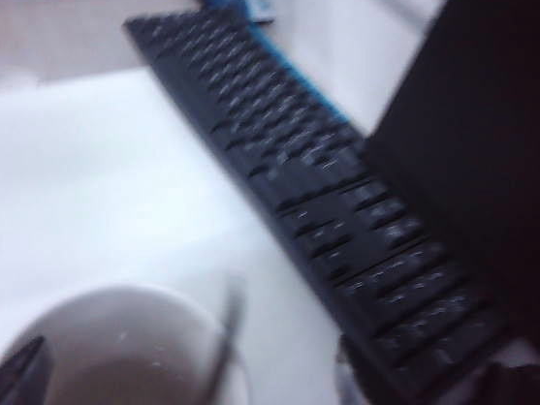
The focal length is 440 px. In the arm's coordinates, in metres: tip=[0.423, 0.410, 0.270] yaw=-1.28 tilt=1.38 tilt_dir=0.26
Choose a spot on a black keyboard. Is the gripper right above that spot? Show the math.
Black keyboard: at (409, 305)
Going straight down, the gripper lands: below the image
Offset right in the image ≈ 0.148 m
Offset up in the image ≈ 0.110 m
Image right, in the arm's axes = (cos(yaw), sin(yaw)) = (cos(-1.28), sin(-1.28)) = (0.287, -0.958)
Image up, in the arm's axes = (-sin(yaw), cos(yaw)) = (0.958, 0.287)
Move = offset right × image right + offset up × image up = 0.148 × (0.287, -0.958) + 0.110 × (0.958, 0.287) = (0.148, -0.110) m
Goal = tip + move = (0.423, 0.410) + (0.148, -0.110) = (0.571, 0.300) m
Distance to move = √(0.148² + (-0.110)²) = 0.184 m
Lined up (within 0.02 m)? 0.184 ≥ 0.02, so no
